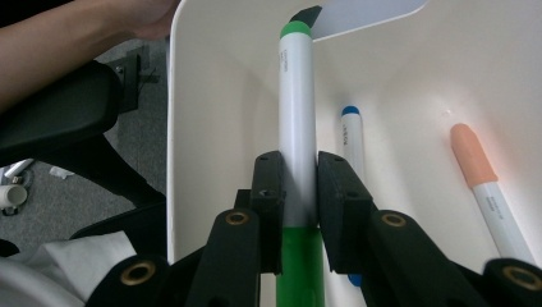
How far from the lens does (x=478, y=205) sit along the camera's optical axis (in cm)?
18.8

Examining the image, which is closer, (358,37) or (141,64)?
(358,37)

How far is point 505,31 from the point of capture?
0.160 metres

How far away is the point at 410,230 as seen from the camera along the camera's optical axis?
0.214ft

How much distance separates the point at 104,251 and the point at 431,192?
1.172 ft

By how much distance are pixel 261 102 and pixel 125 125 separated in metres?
1.155

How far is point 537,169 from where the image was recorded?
0.561 ft

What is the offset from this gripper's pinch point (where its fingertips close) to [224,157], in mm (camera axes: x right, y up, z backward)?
(-32, 4, -24)

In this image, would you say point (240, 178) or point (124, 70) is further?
point (124, 70)

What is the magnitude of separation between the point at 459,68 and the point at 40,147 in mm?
373

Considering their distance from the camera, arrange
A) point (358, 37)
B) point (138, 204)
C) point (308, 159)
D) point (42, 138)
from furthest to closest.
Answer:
1. point (138, 204)
2. point (42, 138)
3. point (358, 37)
4. point (308, 159)

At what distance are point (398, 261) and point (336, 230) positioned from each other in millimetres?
24

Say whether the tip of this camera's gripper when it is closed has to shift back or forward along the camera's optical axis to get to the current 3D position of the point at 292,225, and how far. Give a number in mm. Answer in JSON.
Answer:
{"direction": "back", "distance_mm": 19}

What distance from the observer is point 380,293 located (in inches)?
2.48

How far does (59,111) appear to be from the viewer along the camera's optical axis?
27.3cm

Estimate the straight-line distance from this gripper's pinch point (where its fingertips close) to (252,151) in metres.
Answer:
0.070

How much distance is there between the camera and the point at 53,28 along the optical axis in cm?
25.8

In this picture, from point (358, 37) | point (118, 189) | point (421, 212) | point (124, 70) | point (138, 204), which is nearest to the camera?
point (358, 37)

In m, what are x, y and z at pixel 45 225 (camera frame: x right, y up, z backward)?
(-0.874, -0.280, -1.068)

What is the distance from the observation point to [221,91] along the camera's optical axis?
0.494ft

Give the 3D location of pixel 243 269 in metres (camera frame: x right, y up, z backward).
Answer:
(-0.005, -0.022, -0.054)

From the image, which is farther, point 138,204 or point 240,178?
point 138,204

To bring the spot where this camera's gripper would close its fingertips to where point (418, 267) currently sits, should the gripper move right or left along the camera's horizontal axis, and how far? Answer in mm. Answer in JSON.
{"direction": "right", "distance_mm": 20}

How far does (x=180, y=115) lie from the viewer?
104mm

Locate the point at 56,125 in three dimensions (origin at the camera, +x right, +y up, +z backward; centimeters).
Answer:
(-20.7, 2.7, -26.7)

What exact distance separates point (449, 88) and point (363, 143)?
7.5 centimetres

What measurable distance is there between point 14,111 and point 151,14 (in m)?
0.173
